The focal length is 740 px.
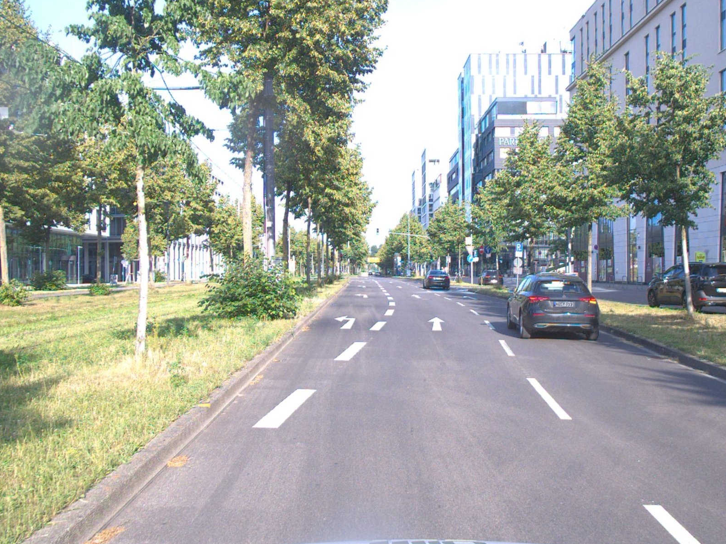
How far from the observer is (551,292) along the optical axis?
16034mm

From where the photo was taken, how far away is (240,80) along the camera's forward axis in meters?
9.31

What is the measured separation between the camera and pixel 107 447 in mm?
5602

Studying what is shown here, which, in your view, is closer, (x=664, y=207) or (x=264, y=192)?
(x=664, y=207)

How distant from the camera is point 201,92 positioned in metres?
9.13

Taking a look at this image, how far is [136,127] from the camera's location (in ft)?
28.8

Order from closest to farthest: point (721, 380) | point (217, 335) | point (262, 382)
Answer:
point (262, 382)
point (721, 380)
point (217, 335)

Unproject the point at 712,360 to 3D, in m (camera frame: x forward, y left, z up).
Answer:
(12.04, -5.79, -1.40)

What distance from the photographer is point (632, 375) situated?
439 inches

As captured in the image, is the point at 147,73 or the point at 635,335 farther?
the point at 635,335

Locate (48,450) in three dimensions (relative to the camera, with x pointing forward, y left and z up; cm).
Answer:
(561, 236, -127)

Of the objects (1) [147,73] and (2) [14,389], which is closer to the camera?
(2) [14,389]

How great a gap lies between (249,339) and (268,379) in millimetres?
3414

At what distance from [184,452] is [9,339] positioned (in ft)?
35.6

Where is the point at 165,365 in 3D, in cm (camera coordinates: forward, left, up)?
(953, 252, -114)

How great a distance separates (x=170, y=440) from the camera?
599 cm

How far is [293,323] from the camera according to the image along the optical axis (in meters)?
17.6

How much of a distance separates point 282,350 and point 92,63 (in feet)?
20.1

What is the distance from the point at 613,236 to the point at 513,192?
98.9 feet

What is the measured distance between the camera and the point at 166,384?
8.58 meters

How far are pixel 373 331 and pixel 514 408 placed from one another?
9.91 m

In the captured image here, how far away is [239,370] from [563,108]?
22.0m

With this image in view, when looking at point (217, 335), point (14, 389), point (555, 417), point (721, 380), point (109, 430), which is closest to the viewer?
point (109, 430)
